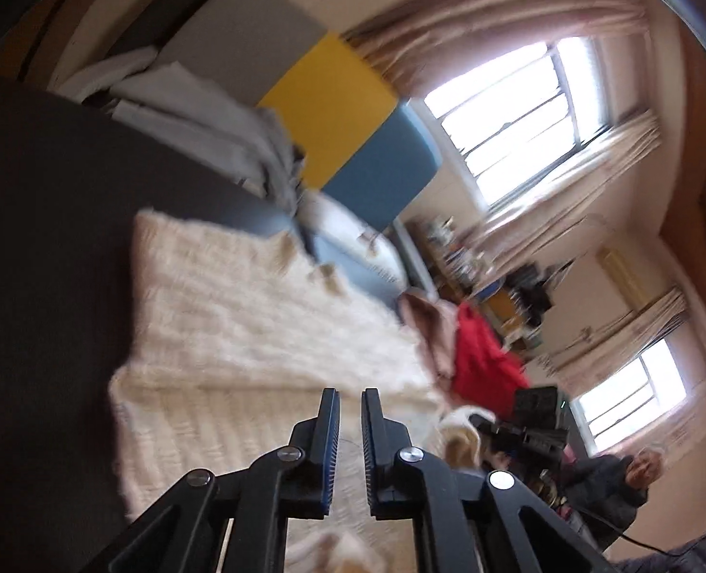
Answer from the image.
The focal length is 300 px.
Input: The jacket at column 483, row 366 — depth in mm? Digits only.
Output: 611
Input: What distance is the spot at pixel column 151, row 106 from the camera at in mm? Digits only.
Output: 427
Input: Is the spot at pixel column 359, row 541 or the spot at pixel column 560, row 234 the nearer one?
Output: spot at pixel column 359, row 541
